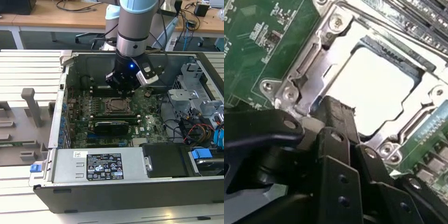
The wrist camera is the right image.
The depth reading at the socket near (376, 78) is 17.3 centimetres.
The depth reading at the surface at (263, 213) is 7.4 centimetres.
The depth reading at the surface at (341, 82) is 17.3 centimetres.
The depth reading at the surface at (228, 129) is 9.0 centimetres.
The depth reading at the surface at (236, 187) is 10.0 centimetres.
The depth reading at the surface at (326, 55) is 16.7 centimetres.
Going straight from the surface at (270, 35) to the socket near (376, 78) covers 6.1 centimetres.
